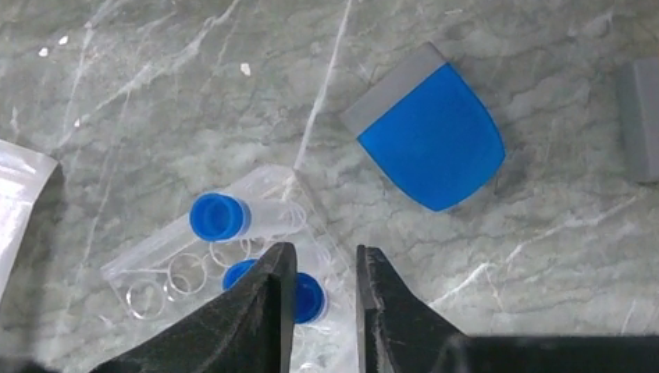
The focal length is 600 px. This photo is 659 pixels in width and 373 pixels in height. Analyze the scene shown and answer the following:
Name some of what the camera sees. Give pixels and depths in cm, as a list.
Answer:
- blue-capped tubes (218, 216): 16.2 cm

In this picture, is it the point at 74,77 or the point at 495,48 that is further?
the point at 74,77

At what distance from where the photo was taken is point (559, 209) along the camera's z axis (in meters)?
0.23

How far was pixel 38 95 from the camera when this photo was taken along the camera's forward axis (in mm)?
268

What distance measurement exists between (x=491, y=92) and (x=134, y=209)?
0.511ft

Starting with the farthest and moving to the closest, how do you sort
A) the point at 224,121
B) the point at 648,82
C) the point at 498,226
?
the point at 224,121 > the point at 498,226 > the point at 648,82

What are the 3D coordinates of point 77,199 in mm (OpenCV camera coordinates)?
(-110, 6, 265)

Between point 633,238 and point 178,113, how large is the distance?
0.614 feet

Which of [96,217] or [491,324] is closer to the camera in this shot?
[491,324]

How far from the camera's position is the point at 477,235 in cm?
23.3

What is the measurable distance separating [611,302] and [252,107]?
0.16 metres

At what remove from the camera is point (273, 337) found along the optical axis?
0.387ft

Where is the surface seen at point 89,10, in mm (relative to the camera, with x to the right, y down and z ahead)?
(-104, -76, 264)

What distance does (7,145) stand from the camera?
264 millimetres

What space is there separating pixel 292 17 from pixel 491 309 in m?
0.14

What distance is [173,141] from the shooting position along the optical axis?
0.26 metres

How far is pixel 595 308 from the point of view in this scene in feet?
0.74

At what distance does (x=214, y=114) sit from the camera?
253 millimetres
